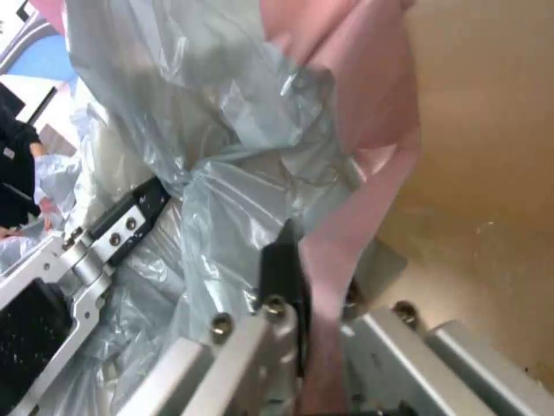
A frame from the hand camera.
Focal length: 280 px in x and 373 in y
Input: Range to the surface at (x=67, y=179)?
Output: 93.0cm.
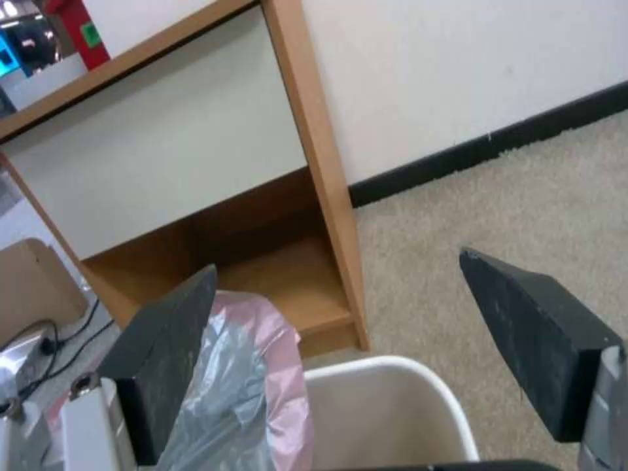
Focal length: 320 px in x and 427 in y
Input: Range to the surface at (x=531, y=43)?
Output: 67.7cm.
